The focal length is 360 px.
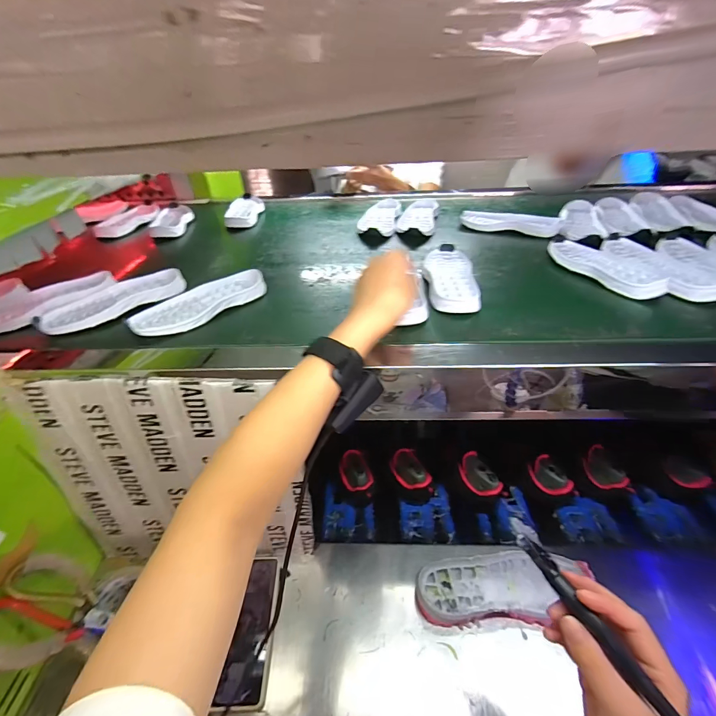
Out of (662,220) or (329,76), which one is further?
(662,220)

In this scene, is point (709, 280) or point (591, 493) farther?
point (591, 493)

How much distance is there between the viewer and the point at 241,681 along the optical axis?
17.71 inches

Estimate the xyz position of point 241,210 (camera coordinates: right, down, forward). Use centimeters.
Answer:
(-27.4, -34.5, 83.4)

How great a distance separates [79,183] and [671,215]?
105.6 centimetres

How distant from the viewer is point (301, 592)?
1.759ft

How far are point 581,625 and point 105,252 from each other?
1058 mm

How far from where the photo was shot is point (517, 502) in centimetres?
66.4

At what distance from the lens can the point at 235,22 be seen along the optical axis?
9.1cm

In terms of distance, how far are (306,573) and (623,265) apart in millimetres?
695

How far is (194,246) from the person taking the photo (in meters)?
0.834

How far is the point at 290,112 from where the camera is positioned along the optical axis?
0.326 ft

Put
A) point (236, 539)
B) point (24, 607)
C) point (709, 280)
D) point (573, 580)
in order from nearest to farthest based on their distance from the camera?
point (236, 539) < point (573, 580) < point (24, 607) < point (709, 280)

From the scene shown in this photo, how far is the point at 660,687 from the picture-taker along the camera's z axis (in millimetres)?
249

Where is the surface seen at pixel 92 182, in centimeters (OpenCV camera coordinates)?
(-42.1, -27.8, 56.2)

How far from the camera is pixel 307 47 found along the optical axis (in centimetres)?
9.4

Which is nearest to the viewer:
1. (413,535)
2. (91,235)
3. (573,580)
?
(573,580)

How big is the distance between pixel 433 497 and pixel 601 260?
50.7 cm

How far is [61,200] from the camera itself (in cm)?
50.9

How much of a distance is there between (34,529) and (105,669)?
0.409 meters

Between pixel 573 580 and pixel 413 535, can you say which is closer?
pixel 573 580

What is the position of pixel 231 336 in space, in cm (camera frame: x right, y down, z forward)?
(-16.5, -2.8, 46.2)

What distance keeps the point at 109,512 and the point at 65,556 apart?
66 mm
